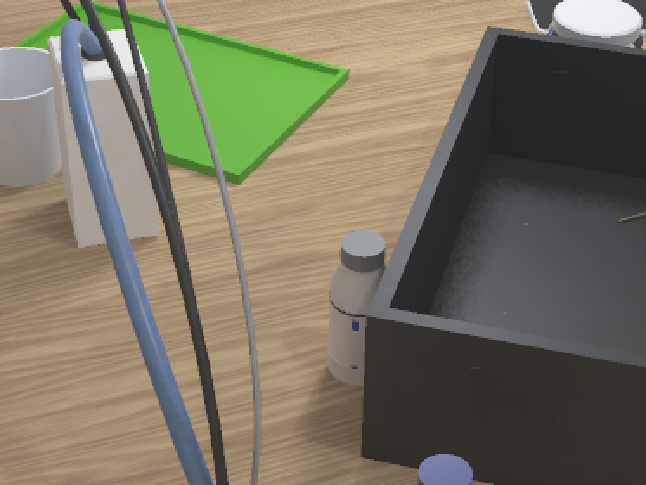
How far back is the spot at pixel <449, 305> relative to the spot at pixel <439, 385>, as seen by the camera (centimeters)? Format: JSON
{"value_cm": 18.0}
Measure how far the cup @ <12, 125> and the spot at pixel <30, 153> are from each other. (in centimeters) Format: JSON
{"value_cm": 3.3}
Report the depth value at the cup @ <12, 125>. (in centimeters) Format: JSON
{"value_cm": 113.5}
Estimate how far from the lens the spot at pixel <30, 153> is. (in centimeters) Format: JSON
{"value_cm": 115.9}
